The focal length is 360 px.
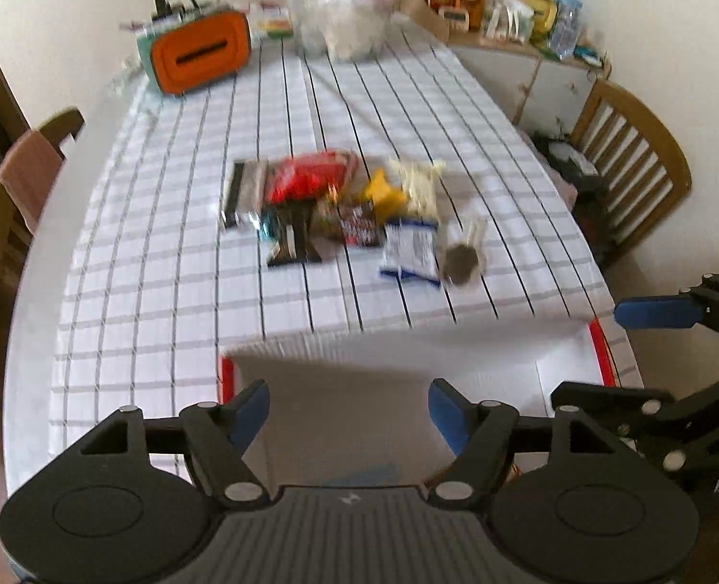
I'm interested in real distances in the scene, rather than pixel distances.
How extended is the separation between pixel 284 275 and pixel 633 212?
1.02 meters

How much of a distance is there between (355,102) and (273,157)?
0.19 m

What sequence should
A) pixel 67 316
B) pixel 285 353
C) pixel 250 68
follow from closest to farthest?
pixel 285 353, pixel 67 316, pixel 250 68

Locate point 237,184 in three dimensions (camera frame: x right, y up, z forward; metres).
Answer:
(-0.145, 0.130, 0.399)

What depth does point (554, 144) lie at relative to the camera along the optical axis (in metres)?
0.94

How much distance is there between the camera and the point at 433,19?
2.186ft

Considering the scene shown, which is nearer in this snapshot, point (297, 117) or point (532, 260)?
point (532, 260)

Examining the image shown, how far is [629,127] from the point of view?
2.482ft

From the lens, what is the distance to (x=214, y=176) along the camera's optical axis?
0.43 m

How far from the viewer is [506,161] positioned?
0.48 m

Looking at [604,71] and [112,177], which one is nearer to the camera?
[112,177]

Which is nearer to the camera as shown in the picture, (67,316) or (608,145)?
(67,316)

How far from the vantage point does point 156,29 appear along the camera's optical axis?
1.366 feet

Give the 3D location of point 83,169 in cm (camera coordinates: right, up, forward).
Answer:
(-45.8, 20.8, 44.2)

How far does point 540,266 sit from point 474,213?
105 millimetres

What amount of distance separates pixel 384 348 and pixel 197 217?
0.29 metres

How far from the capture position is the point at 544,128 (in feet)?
3.09

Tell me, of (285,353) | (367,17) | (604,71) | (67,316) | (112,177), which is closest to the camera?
(285,353)

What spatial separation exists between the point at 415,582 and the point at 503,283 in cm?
37.4

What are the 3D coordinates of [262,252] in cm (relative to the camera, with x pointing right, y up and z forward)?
(-10.5, 4.3, 37.8)

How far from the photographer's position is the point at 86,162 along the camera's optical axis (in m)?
0.45

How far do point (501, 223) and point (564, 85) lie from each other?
0.77 metres

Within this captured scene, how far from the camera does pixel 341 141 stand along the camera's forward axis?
47.6 centimetres
